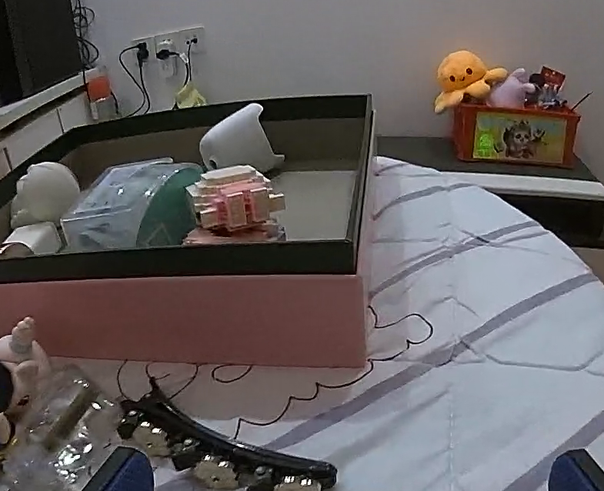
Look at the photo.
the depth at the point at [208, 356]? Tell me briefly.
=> Looks like 19.9 centimeters.
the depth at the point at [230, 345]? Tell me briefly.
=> Looks like 19.4 centimeters.
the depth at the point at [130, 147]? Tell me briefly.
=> Looks like 40.1 centimeters.
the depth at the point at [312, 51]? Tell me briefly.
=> Looks like 130.6 centimeters.
